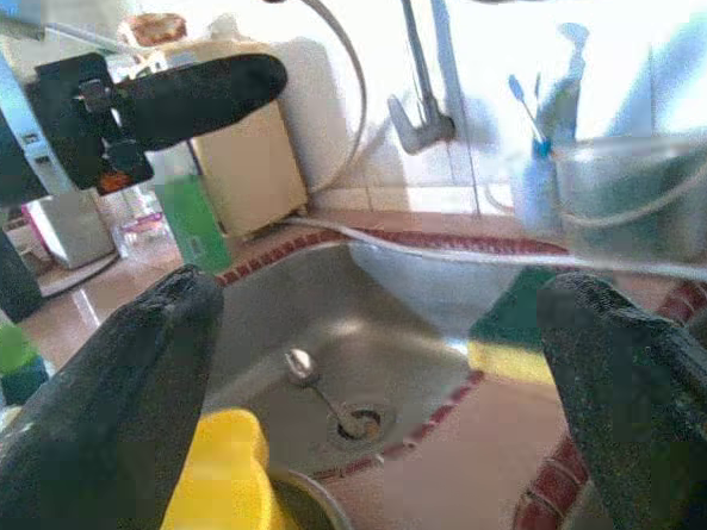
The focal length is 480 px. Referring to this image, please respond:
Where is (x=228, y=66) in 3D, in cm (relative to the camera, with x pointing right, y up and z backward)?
(-5.2, 8.2, -19.6)

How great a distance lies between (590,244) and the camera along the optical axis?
367 millimetres

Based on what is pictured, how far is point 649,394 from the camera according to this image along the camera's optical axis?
6.6 cm

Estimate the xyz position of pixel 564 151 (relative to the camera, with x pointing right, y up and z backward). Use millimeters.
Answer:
(162, 87, -369)

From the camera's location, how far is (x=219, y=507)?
19.9 centimetres

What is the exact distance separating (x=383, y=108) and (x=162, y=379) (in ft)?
1.938

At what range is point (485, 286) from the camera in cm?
49.0

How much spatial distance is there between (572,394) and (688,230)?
31.7 cm

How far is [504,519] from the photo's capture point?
0.680ft

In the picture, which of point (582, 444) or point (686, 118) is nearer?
point (582, 444)

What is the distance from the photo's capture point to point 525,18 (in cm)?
44.4

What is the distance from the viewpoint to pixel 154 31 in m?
0.741

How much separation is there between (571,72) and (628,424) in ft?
1.199

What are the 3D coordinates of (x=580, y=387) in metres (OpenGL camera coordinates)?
(0.040, -0.021, -0.084)

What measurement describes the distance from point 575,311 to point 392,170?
58.1cm

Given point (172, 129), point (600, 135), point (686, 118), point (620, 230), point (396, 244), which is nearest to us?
point (172, 129)

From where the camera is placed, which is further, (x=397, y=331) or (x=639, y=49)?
(x=397, y=331)

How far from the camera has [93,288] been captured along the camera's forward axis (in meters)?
0.742

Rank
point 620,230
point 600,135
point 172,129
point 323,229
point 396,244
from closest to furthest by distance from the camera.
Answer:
point 172,129 < point 620,230 < point 600,135 < point 396,244 < point 323,229

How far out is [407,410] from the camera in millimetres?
524

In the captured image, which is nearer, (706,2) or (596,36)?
(706,2)

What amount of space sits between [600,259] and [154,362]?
37.0 centimetres

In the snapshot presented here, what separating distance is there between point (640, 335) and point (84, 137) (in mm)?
202
